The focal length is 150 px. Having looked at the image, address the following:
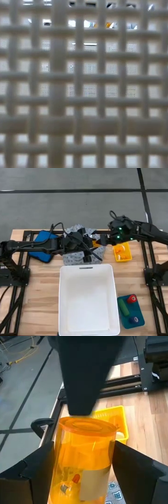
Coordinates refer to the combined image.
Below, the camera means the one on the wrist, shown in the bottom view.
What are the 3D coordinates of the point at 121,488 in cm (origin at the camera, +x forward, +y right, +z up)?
(9.0, 2.2, -4.0)

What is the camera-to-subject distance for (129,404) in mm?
505

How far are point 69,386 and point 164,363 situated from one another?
0.47m

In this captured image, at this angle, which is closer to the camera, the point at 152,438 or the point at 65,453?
the point at 65,453

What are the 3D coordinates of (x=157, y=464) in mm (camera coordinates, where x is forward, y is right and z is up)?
(73, 34, -21)

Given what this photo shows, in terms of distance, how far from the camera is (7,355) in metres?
4.57

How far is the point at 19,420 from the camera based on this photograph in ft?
7.17

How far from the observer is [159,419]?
43.6 cm

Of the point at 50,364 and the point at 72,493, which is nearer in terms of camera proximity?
the point at 72,493

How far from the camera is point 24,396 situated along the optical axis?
260.7 centimetres

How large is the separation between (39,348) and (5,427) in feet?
8.76

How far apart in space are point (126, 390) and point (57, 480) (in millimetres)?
489

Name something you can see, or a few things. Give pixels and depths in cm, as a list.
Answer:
- orange pill bottle (83, 458): 8.6 cm

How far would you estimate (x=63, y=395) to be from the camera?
0.63 metres

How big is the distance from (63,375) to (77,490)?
0.07 meters

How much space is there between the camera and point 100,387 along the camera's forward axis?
68 millimetres

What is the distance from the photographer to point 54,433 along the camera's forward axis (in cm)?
53.5
